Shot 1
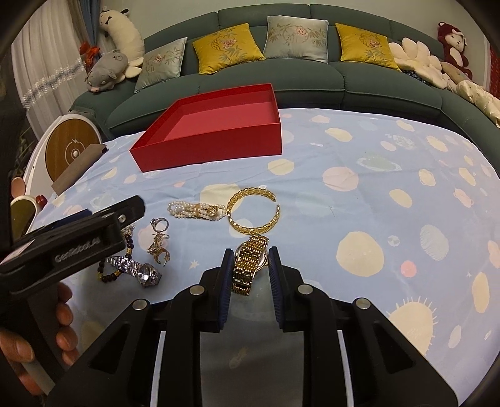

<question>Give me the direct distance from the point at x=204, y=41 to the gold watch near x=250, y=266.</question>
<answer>The point at x=204, y=41 and the gold watch near x=250, y=266 are 144.2 cm apart.</answer>
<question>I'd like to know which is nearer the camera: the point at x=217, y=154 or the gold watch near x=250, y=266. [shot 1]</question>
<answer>Of the two, the point at x=217, y=154 and the gold watch near x=250, y=266, the one nearest the camera is the gold watch near x=250, y=266.</answer>
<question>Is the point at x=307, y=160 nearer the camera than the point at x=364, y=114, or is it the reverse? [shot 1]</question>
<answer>Of the point at x=364, y=114 and the point at x=307, y=160, the one nearer the lens is the point at x=307, y=160.</answer>
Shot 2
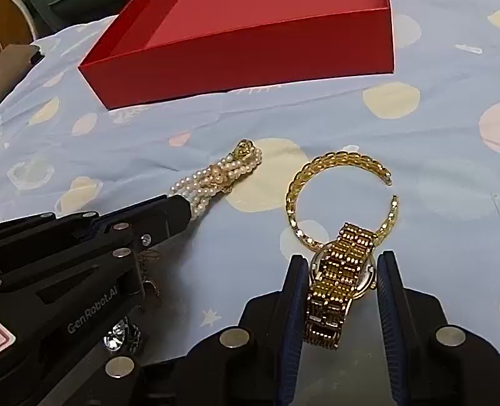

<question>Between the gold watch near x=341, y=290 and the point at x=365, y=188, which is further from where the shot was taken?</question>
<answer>Of the point at x=365, y=188 and the gold watch near x=341, y=290, the more remote from the camera is the point at x=365, y=188.</answer>
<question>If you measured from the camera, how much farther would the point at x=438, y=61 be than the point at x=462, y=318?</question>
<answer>The point at x=438, y=61 sits deeper in the scene than the point at x=462, y=318, by 8.3 cm.</answer>
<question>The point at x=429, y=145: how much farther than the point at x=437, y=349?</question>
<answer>Depth-wise, the point at x=429, y=145 exceeds the point at x=437, y=349 by 12.0 cm.</answer>
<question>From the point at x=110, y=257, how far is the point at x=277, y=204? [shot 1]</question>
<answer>A string stretched from the point at x=110, y=257 to the point at x=277, y=204 would measure 21.0 cm.</answer>
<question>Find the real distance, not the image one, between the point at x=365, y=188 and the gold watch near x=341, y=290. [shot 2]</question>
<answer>The segment joining the point at x=365, y=188 and the gold watch near x=341, y=290 has a length of 8.8 cm.</answer>
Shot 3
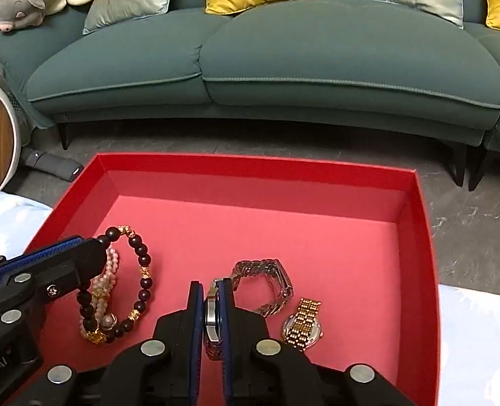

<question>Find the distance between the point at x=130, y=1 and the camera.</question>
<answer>The estimated depth of the point at x=130, y=1 from the camera is 84.8 cm.</answer>
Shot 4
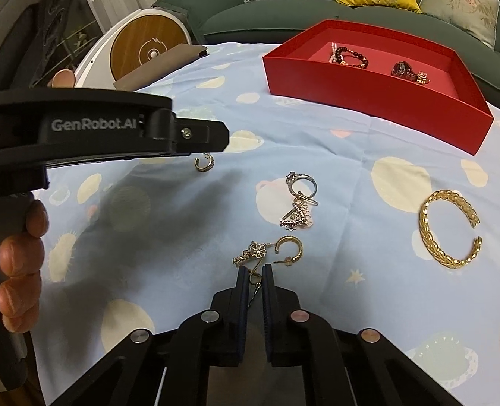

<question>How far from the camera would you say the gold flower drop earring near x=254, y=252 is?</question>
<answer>Along the camera's viewing axis, the gold flower drop earring near x=254, y=252 is 14.2 cm out.</answer>
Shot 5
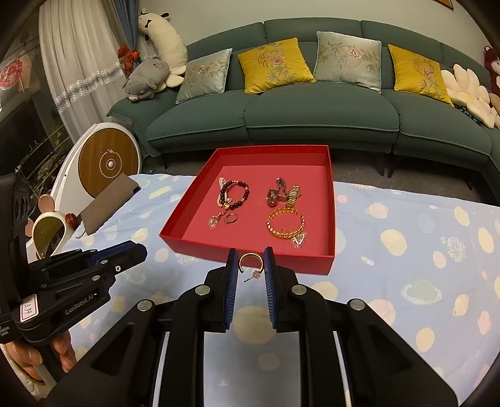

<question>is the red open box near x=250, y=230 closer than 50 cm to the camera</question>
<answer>Yes.</answer>
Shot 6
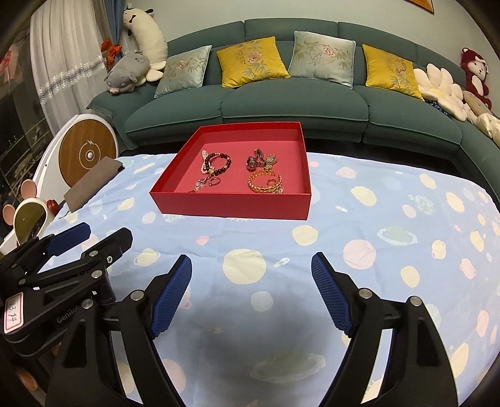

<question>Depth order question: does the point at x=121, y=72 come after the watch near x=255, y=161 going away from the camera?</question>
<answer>Yes.</answer>
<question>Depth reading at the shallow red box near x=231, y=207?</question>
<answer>In camera coordinates, the shallow red box near x=231, y=207 has a depth of 26.5 cm.</answer>
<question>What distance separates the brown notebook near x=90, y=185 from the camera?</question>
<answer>The brown notebook near x=90, y=185 is at a depth of 40.2 cm.</answer>
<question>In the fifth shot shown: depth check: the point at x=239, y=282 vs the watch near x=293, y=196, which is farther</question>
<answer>Between the watch near x=293, y=196 and the point at x=239, y=282, the one that lies farther from the camera is the watch near x=293, y=196.</answer>
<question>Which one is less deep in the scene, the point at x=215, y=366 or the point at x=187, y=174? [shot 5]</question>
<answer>Comparing how far the point at x=215, y=366 and the point at x=187, y=174 are from the camera, the nearer is the point at x=215, y=366.</answer>
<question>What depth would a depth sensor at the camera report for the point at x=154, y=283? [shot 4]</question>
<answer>From the lens, the point at x=154, y=283 is about 14.5 cm away.</answer>
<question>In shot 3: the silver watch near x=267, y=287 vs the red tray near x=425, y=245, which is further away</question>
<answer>In terms of distance to the camera, between the silver watch near x=267, y=287 and the red tray near x=425, y=245 the larger belongs to the silver watch.</answer>
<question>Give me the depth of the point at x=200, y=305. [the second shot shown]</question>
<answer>The camera is separated from the point at x=200, y=305 by 18.8 cm.</answer>
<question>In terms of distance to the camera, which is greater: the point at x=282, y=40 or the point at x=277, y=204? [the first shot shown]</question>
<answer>Between the point at x=282, y=40 and the point at x=277, y=204, the one lying at greater depth is the point at x=282, y=40.</answer>
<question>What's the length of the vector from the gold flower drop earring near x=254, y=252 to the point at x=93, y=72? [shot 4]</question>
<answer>A straight line from the gold flower drop earring near x=254, y=252 to the point at x=93, y=72 would be 106.4 cm long.</answer>
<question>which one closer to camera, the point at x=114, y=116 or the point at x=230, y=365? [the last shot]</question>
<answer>Comparing how far the point at x=114, y=116 and the point at x=230, y=365 are from the camera, the nearer is the point at x=230, y=365.</answer>
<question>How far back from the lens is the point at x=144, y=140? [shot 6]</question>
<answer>The point at x=144, y=140 sits 108.6 cm from the camera.</answer>
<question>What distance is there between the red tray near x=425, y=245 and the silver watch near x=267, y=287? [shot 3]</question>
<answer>As the crow flies, the red tray near x=425, y=245 to the silver watch near x=267, y=287 is 9.8 cm.</answer>
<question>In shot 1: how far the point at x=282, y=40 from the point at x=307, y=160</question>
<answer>The point at x=307, y=160 lies at a distance from the point at x=282, y=40 of about 115.0 cm.</answer>
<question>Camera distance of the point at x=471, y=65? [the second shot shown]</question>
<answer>The image puts the point at x=471, y=65 at a depth of 20.9 cm.</answer>
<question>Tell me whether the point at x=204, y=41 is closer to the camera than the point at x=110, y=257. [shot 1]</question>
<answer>No.</answer>
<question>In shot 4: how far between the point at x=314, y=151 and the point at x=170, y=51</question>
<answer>Measured in 3D, the distance from the point at x=314, y=151 to the point at x=170, y=51 is 50.1 cm.</answer>
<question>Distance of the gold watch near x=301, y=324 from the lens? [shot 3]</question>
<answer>From the look of it, the gold watch near x=301, y=324 is 15.7 cm from the camera.</answer>
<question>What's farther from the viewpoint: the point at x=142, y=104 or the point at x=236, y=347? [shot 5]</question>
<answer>Given the point at x=142, y=104 and the point at x=236, y=347, the farther one from the lens is the point at x=142, y=104.</answer>
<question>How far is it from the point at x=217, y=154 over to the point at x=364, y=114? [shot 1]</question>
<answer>From the point at x=217, y=154 to the point at x=364, y=114 it is 32.6 cm.</answer>
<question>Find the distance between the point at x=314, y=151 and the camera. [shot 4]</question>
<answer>From where the picture was taken, the point at x=314, y=151 is about 18.2 cm away.</answer>
